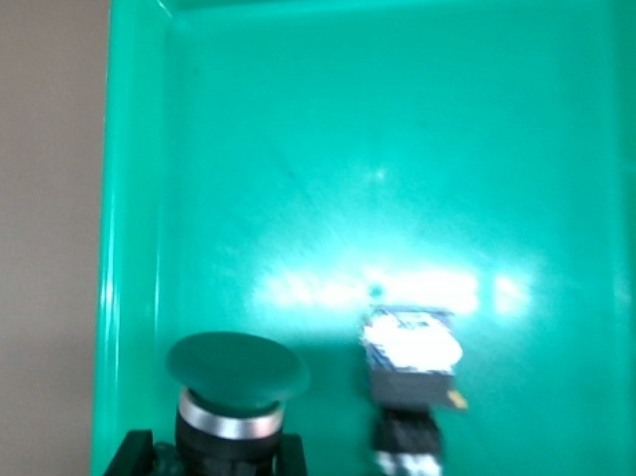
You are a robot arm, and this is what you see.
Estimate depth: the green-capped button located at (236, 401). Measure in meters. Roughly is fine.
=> Around 0.14 meters
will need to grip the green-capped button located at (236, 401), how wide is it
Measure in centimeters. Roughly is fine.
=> Around 4 centimeters
